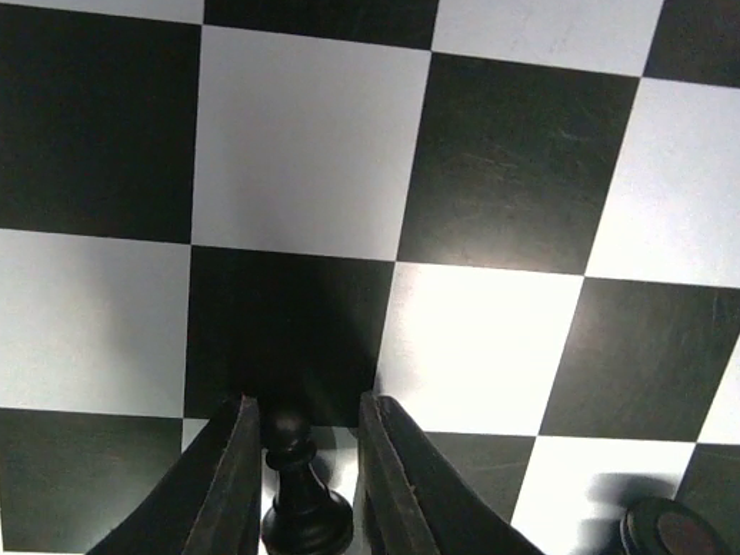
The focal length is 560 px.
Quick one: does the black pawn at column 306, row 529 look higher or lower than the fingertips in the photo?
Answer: lower
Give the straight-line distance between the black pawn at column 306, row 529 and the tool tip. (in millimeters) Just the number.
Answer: 15
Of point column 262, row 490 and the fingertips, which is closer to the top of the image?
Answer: the fingertips
